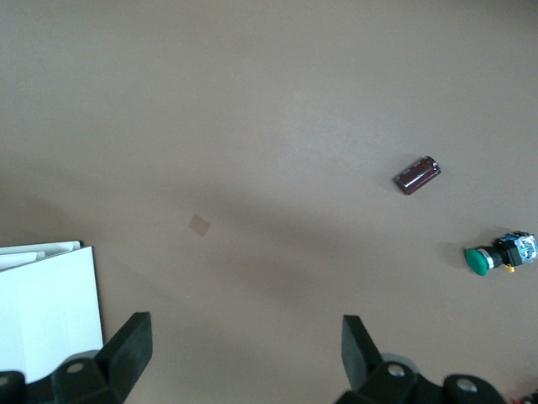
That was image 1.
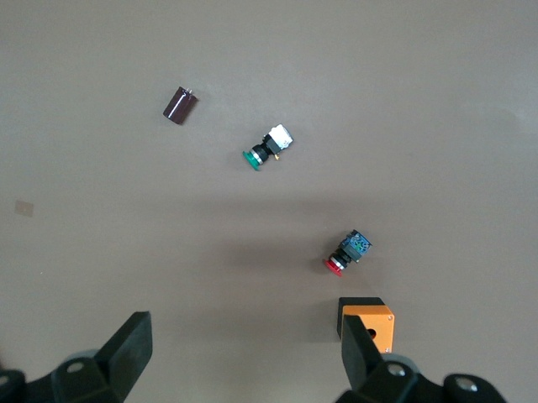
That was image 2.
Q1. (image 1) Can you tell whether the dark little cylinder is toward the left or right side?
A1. right

